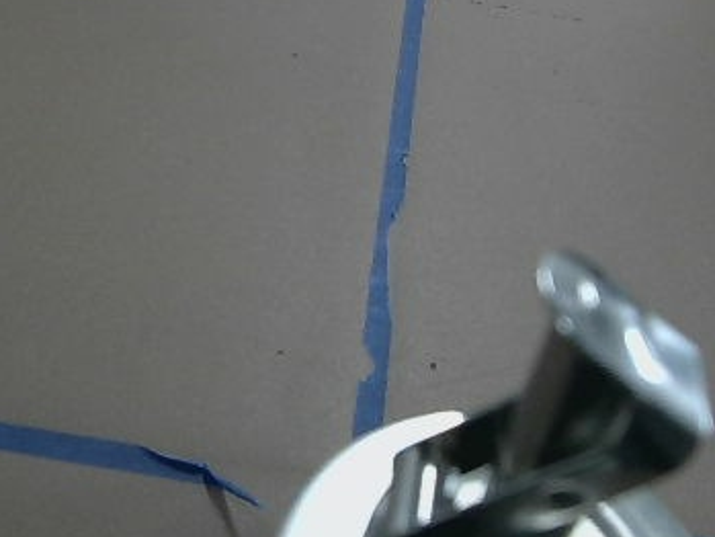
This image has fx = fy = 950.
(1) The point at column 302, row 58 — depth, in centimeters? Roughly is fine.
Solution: Looks like 47 cm.
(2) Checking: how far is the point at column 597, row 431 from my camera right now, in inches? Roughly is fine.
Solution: It's 4 in away.
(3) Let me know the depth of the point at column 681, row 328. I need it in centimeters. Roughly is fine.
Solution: 37 cm.
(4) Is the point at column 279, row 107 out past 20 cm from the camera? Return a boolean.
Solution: True
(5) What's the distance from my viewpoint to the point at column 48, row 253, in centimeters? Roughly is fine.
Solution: Roughly 35 cm.
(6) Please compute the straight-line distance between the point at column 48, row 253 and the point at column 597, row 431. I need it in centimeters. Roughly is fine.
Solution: That's roughly 29 cm.
